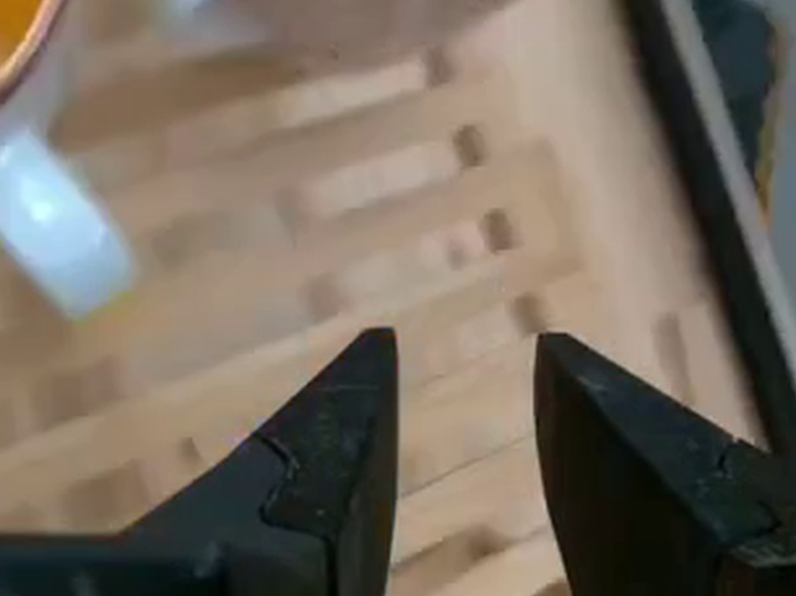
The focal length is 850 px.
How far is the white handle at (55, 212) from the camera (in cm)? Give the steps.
True span ~ 1.6 cm
Opposite edges: (10, 252), (85, 187)
Span in pixels = sqrt((85 - 10)**2 + (252 - 187)**2) = 99 px
Distance from the camera = focal length * true span / span in pixels = 850 * 1.6 / 99 = 13.7 cm
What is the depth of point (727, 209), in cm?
47.6
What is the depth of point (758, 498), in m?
0.064
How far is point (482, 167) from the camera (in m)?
0.257
